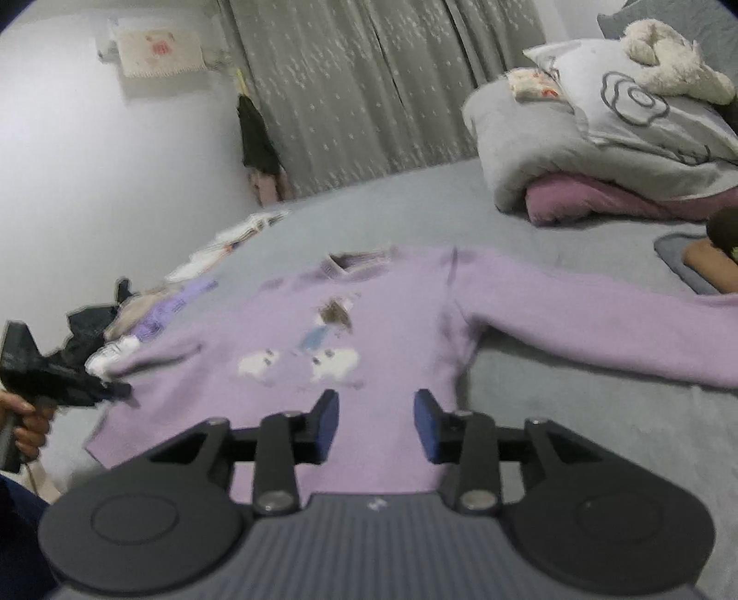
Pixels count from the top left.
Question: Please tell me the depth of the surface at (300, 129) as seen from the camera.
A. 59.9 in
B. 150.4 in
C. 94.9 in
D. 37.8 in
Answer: C

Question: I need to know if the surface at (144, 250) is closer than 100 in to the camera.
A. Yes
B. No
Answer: A

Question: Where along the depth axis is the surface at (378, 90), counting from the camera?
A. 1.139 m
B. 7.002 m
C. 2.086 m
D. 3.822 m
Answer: C

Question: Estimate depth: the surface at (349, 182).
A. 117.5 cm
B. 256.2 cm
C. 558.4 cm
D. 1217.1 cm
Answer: B

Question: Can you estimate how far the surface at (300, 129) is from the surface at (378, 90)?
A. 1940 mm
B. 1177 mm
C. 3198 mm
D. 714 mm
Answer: D

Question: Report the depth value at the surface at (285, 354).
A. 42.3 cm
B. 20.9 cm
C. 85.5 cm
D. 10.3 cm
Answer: A

